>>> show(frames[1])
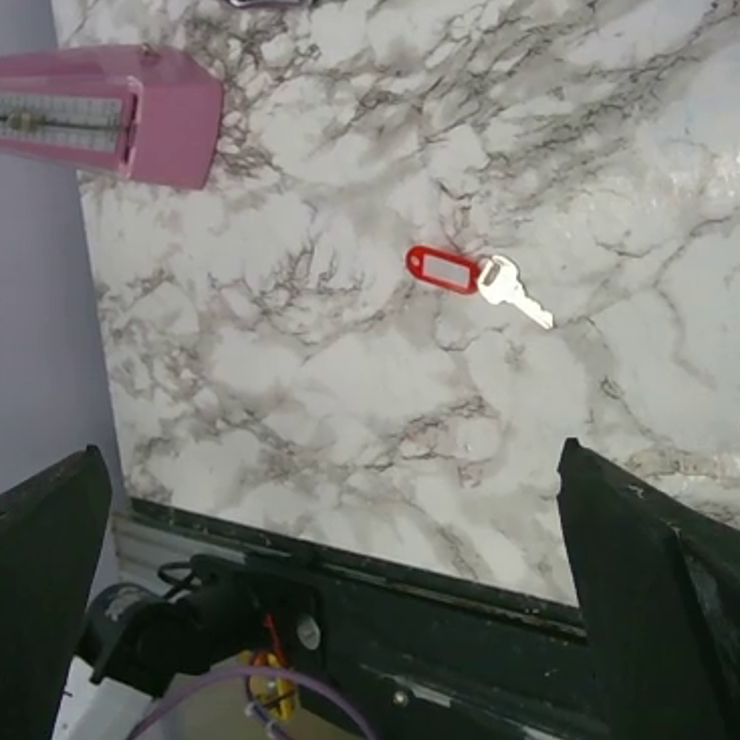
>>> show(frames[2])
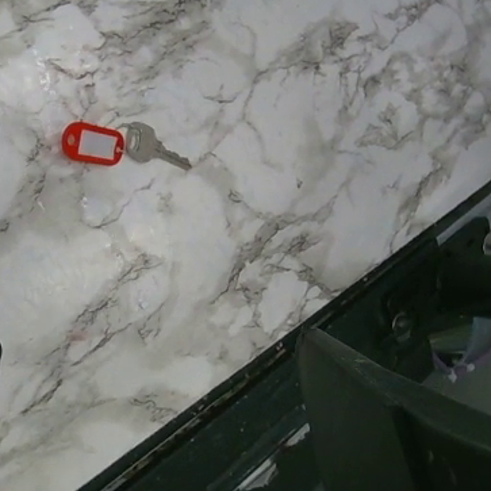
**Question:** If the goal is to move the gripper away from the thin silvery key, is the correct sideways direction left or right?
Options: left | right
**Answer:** right

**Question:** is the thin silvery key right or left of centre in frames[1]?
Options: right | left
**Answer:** right

